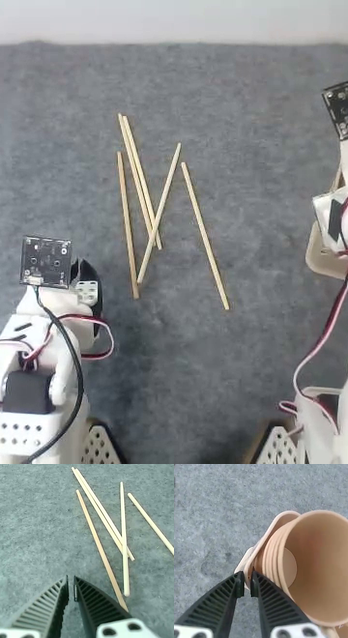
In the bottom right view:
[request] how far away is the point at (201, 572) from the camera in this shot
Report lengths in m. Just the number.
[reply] 0.257
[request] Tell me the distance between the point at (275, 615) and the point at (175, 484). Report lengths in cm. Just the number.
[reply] 27.4
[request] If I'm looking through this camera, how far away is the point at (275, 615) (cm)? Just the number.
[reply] 8.9
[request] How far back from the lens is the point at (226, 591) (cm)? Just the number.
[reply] 10.9
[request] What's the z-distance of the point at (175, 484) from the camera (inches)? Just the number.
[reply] 10.6
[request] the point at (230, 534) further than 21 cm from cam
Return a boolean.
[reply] true
